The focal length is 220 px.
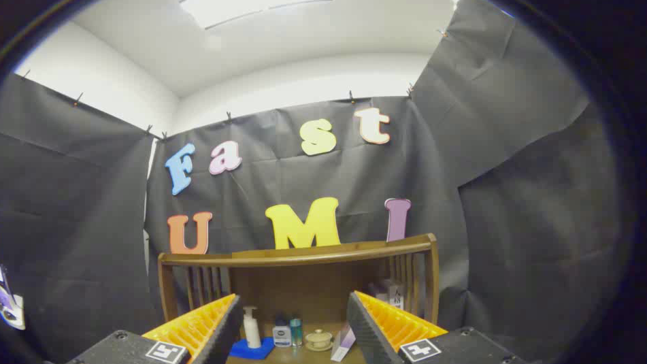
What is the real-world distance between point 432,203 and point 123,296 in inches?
65.72

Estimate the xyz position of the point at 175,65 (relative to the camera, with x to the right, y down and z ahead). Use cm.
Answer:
(-173.5, -180.0, 187.5)

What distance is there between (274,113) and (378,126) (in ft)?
2.10

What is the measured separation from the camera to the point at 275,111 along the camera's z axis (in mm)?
1313

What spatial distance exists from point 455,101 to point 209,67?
2.63 meters

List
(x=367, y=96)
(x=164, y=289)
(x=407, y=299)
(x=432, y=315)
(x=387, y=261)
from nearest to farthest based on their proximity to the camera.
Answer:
(x=432, y=315)
(x=164, y=289)
(x=407, y=299)
(x=387, y=261)
(x=367, y=96)

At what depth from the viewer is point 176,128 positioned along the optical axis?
6.893 ft

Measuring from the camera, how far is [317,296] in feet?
1.91

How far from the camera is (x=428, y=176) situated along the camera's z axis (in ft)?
3.31

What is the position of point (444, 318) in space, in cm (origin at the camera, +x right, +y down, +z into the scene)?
(63.0, 70.9, 72.4)

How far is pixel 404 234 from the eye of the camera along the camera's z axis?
94.3cm

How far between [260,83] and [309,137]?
4.787 ft

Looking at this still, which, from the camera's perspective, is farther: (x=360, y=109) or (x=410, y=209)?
(x=360, y=109)

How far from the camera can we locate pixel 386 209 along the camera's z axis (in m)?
0.99

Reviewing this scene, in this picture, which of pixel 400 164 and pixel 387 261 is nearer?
pixel 387 261

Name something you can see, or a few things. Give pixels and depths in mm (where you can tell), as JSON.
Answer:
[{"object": "small white bottle", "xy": [281, 334], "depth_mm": 499}, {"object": "slatted wooden rail", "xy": [296, 254]}, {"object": "leaning pale box", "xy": [342, 343], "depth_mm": 417}, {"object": "white pump bottle", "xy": [252, 328], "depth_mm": 484}]

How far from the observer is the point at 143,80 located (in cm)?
170.2

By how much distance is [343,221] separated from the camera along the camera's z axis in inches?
39.17
